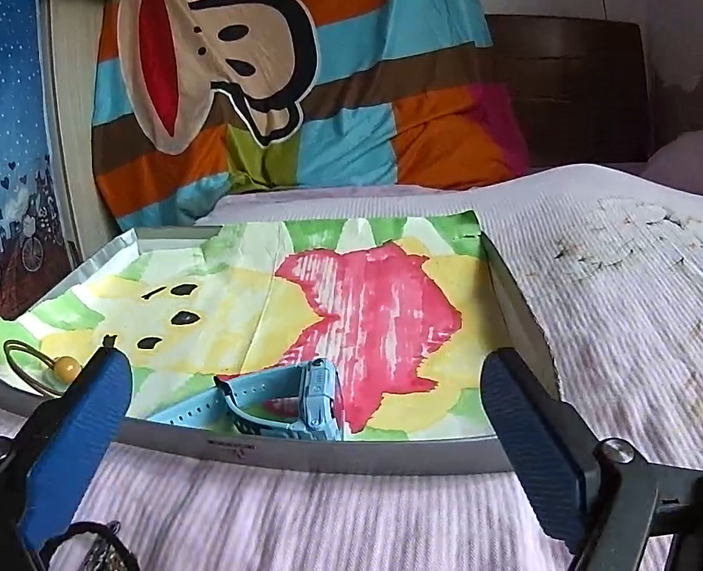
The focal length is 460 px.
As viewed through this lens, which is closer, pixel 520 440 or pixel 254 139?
pixel 520 440

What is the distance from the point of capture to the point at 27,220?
93.0 centimetres

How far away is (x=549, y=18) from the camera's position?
132.2 centimetres

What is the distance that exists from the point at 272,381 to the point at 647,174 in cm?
117.6

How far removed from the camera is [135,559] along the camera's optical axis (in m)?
0.162

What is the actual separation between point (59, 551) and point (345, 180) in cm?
112.2

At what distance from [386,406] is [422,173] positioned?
0.995 metres

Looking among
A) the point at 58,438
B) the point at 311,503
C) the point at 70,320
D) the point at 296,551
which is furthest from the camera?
the point at 70,320

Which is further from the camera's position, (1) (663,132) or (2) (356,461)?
(1) (663,132)

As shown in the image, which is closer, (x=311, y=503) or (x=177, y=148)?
(x=311, y=503)

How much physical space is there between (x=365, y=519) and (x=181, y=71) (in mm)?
1373

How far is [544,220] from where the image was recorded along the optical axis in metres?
0.419

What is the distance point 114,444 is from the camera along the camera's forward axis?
22.4 cm

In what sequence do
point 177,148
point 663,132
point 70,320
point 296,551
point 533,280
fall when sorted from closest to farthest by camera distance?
point 296,551 → point 70,320 → point 533,280 → point 177,148 → point 663,132

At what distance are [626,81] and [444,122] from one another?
794mm

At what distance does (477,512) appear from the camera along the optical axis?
0.189 meters

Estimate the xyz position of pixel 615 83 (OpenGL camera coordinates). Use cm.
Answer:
(97.9, 68.1, -135.8)

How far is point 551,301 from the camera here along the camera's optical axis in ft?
1.086

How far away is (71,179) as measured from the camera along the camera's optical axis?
1174 millimetres

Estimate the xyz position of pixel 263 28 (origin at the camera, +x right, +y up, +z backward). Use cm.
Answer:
(-27.7, 83.3, -132.1)

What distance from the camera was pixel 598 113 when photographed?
55.23 inches

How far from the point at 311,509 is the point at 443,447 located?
0.067m

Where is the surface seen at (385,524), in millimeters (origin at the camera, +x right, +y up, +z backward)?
(18, -107, -187)
